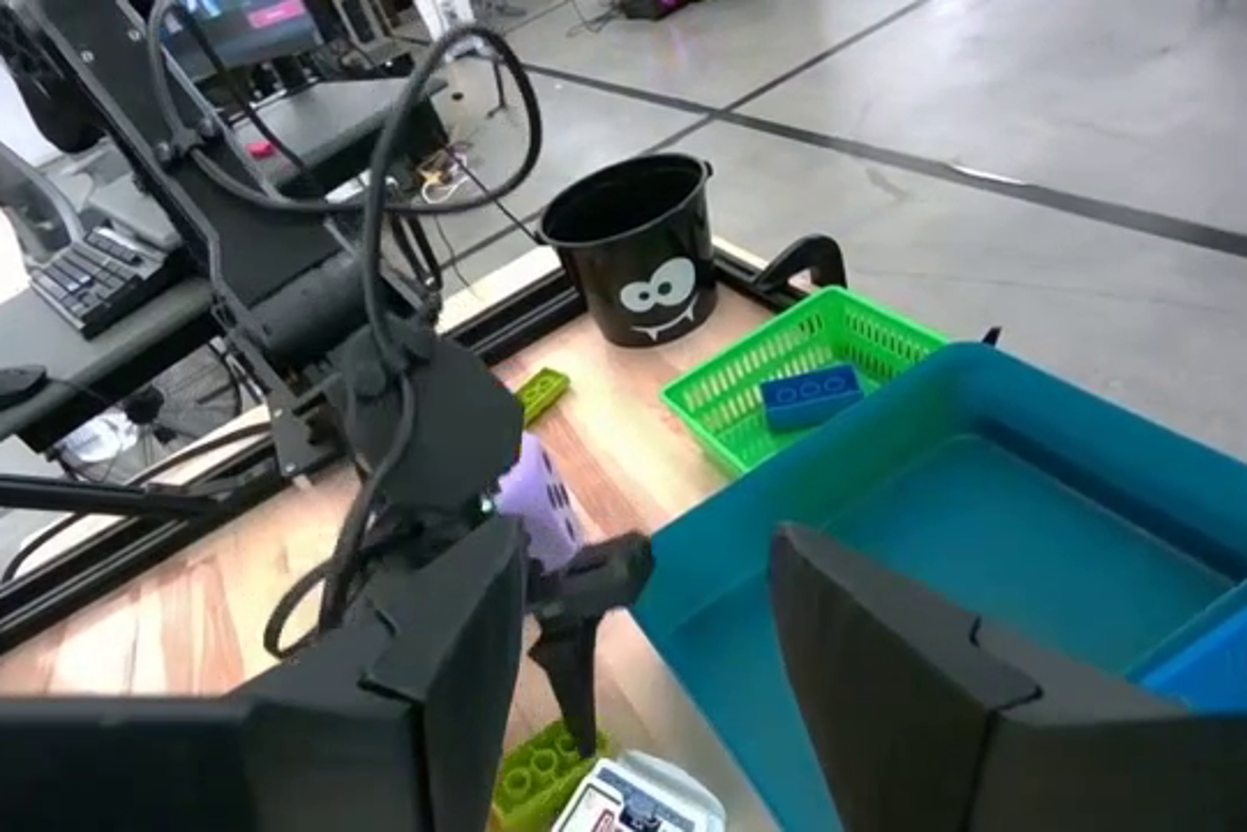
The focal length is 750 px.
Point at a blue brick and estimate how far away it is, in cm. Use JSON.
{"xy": [804, 396], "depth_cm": 49.1}
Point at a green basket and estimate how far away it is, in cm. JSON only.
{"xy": [837, 327], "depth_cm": 53.1}
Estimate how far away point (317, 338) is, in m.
0.33
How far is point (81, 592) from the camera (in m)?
0.66
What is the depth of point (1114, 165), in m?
2.08
